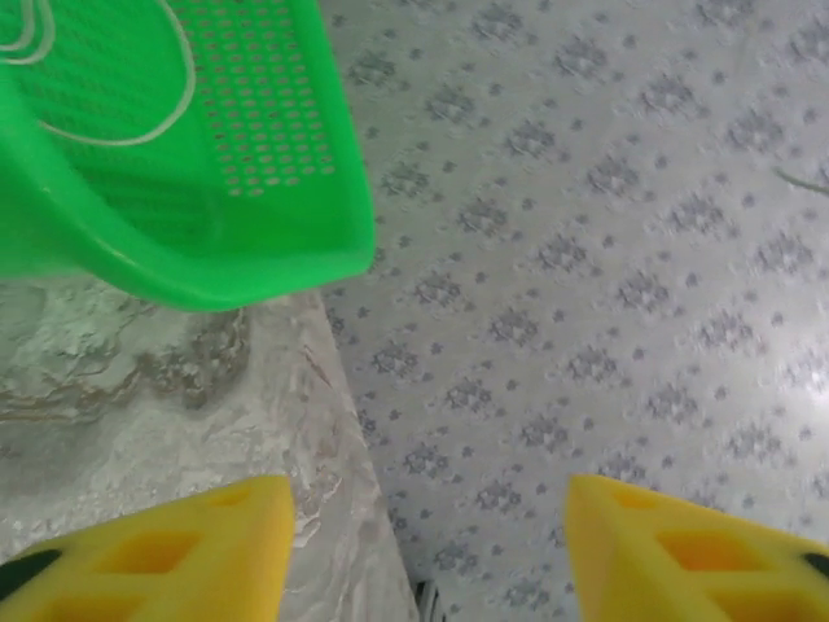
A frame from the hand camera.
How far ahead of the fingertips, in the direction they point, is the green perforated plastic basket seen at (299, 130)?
Measured along the approach axis, the fingertips are short of the green perforated plastic basket seen at (299, 130) by 270 mm.
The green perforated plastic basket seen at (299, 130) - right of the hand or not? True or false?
False
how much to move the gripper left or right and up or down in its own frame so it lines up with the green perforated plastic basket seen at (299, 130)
To line the gripper up with the green perforated plastic basket seen at (299, 130) in its own frame, it should move 81 mm to the left and 37 mm up.
